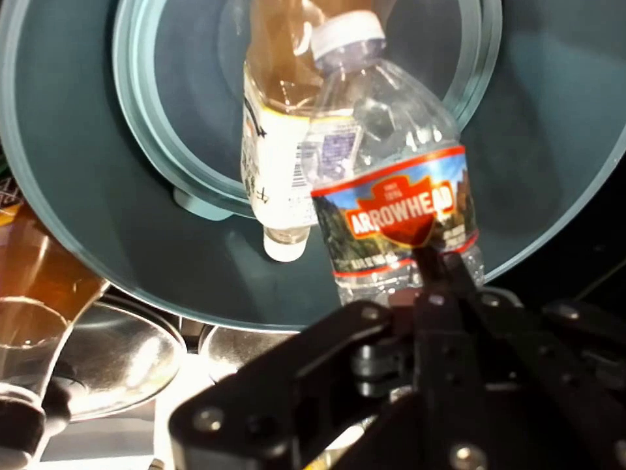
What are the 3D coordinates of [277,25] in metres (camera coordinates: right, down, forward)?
(-0.016, -0.094, 0.217)

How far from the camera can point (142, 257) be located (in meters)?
0.293

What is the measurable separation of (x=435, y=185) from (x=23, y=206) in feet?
0.680

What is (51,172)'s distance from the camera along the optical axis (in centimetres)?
23.5

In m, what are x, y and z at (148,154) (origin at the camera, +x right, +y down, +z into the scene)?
(-0.097, -0.048, 0.295)

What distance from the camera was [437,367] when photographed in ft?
0.302

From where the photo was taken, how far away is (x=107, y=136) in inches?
10.94

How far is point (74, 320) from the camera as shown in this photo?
0.261m

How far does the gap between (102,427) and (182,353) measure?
336mm

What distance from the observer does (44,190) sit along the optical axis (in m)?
0.233

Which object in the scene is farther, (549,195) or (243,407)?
(549,195)

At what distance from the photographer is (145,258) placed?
29.3cm

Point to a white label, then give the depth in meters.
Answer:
(278, 170), 0.253 meters

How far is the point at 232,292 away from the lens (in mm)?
317

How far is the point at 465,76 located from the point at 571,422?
0.280 metres

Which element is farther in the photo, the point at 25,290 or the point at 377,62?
the point at 25,290

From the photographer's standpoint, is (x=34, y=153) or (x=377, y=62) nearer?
(x=377, y=62)

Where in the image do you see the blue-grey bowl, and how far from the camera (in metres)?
[79,170], 0.255 metres

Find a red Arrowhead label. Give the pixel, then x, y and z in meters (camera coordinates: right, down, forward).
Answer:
[388, 212], at (0.027, -0.008, 0.167)

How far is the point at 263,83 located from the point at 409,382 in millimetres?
161
